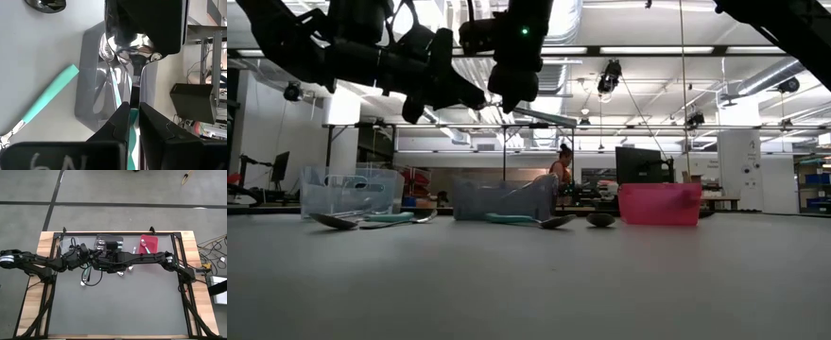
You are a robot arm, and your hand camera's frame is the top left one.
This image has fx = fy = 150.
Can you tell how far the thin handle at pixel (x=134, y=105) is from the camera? It's roughly 10.5 cm from the lens.
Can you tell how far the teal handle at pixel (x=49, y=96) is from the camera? It's roughly 23.5 cm from the lens.
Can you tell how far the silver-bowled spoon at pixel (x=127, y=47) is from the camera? It's roughly 10.0 cm from the lens.
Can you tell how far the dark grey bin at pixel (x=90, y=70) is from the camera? It's roughly 25.1 cm from the lens.
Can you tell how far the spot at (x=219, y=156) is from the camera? It's roughly 3.5 cm from the lens.
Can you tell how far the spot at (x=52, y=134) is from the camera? It's roughly 25.3 cm from the lens.
